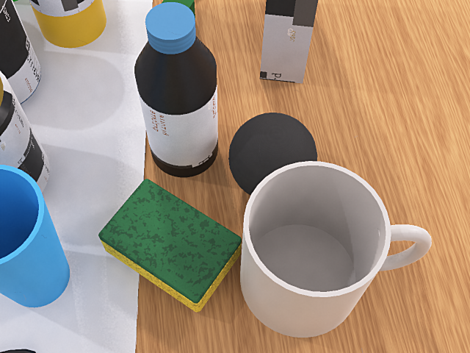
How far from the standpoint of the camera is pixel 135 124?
1.648 feet

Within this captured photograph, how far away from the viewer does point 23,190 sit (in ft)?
1.220

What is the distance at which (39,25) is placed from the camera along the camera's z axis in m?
0.533

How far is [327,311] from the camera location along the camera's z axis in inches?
14.46

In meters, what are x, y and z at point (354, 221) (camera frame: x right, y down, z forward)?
(0.082, 0.031, 0.412)

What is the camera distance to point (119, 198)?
1.541 ft

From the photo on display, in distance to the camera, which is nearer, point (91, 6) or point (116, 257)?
point (116, 257)

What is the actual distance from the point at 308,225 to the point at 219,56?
0.180 metres

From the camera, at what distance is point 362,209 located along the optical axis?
15.43 inches

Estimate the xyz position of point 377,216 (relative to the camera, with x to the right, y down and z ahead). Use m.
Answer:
(0.088, 0.025, 0.374)

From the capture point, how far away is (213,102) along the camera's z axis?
41.8 centimetres

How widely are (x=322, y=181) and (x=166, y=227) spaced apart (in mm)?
116

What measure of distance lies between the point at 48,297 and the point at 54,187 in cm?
9.4

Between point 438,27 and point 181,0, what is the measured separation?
239mm

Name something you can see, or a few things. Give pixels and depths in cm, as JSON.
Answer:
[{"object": "sponge", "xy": [171, 244], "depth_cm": 42.1}, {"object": "bottle", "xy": [178, 92], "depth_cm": 38.6}]

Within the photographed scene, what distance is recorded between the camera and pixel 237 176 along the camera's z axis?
1.444 ft

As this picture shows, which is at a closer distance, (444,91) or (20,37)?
(20,37)

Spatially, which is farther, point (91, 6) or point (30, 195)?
point (91, 6)
